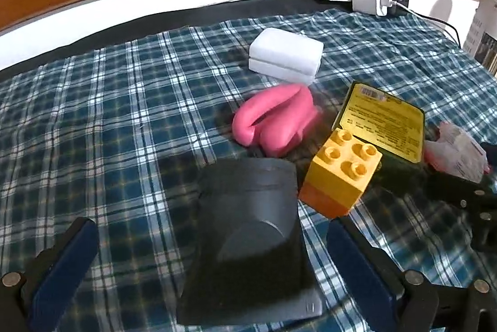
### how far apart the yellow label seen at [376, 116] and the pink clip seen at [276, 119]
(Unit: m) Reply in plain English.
The segment joining the yellow label seen at [376, 116] and the pink clip seen at [276, 119] has a length of 0.069 m.

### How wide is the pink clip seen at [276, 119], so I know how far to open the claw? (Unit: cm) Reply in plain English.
The span of the pink clip seen at [276, 119] from edge to edge is 5.9 cm.

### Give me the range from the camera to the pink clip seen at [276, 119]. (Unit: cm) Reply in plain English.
From the lens, the pink clip seen at [276, 119] is about 17.1 cm away.

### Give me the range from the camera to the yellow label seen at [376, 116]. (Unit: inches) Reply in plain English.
The distance between the lens and the yellow label seen at [376, 116] is 6.4 in.

